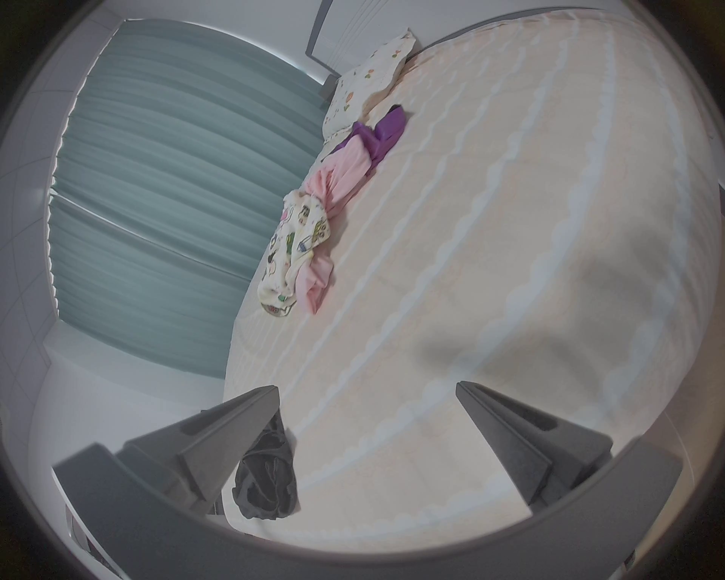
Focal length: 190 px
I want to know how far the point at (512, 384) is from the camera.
9.1 cm

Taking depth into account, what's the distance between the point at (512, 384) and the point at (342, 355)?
17.7 cm

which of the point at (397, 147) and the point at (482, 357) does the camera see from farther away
The point at (397, 147)

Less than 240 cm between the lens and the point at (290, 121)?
Yes

